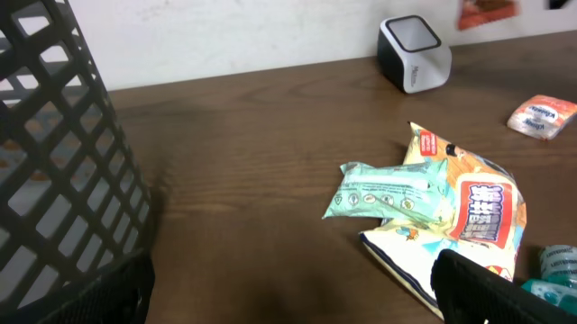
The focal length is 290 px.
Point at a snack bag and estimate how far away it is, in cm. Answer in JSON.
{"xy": [542, 116], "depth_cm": 36.8}
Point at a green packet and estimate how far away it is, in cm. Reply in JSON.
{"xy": [399, 192], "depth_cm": 28.4}
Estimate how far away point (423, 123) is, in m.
0.431
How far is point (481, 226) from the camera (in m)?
0.257
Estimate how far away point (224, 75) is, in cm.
59.7
